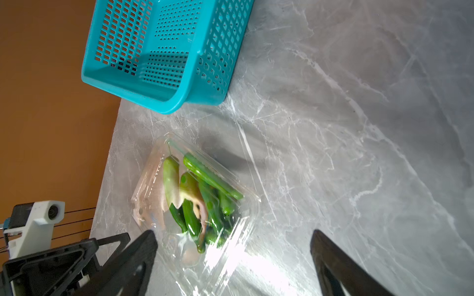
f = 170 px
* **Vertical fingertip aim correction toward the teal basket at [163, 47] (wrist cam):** Up
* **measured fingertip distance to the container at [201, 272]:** 0.219 m
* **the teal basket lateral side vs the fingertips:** Left
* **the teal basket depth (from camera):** 0.375 m
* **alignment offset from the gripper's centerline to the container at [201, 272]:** Left 0.049 m, down 0.195 m
